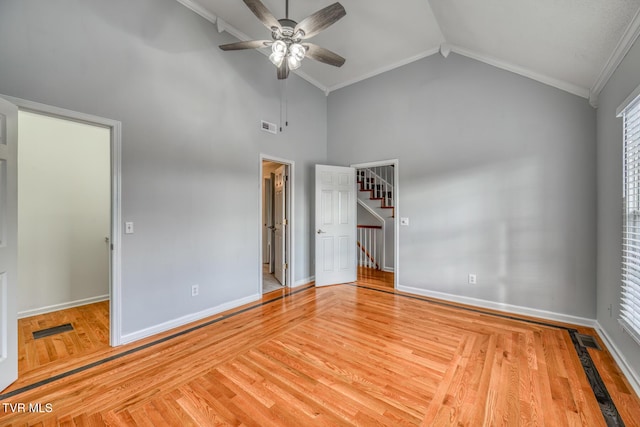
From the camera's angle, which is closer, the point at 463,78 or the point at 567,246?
the point at 567,246

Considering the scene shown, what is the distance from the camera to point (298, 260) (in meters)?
4.48

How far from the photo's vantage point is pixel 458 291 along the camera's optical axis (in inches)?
143

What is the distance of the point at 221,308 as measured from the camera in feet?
10.8

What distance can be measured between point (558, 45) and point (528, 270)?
7.89 feet

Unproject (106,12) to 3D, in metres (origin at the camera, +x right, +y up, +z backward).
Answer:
(-1.97, 1.85, -2.38)

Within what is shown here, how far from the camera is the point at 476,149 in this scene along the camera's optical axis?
348cm

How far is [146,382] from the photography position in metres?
1.95

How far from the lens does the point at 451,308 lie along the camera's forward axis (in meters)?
3.41

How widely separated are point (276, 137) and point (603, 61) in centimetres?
363

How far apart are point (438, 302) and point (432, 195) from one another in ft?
5.01

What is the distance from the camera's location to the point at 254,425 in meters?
1.56

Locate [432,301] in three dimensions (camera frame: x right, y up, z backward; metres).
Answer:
(1.59, -1.25, -3.66)

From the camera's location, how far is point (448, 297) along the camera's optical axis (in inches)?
145

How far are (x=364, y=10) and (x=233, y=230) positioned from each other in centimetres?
315

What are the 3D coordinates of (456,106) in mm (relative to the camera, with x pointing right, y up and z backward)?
(1919, 1505, -3635)

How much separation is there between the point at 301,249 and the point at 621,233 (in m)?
3.75

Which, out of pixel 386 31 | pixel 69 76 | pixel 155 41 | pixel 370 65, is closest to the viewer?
pixel 69 76

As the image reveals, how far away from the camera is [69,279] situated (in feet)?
11.1

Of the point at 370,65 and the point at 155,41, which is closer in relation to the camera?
the point at 155,41

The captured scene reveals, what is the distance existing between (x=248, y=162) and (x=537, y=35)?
3.40m

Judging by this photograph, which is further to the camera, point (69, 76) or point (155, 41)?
point (155, 41)

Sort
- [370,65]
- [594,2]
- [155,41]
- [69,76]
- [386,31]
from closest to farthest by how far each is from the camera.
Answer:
[594,2]
[69,76]
[155,41]
[386,31]
[370,65]
